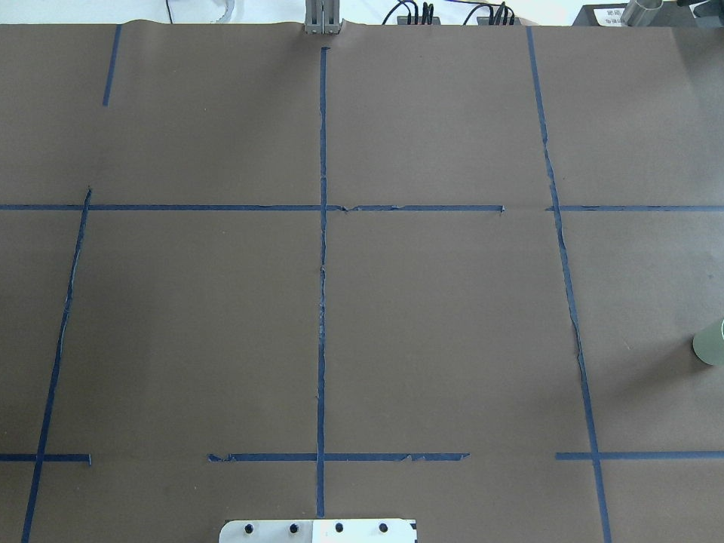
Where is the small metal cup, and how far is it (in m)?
(637, 13), 1.077 m
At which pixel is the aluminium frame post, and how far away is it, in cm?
(321, 16), 99.2 cm
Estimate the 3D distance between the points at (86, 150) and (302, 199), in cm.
39.8
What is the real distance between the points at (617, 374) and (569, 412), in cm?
9.8
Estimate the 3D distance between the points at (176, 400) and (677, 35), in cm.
115.5
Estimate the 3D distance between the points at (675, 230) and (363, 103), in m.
0.588
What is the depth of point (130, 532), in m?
0.716
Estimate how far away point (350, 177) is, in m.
0.922
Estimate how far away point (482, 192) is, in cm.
90.9
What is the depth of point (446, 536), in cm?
71.9
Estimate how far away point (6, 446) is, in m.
0.756
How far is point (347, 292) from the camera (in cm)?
84.7
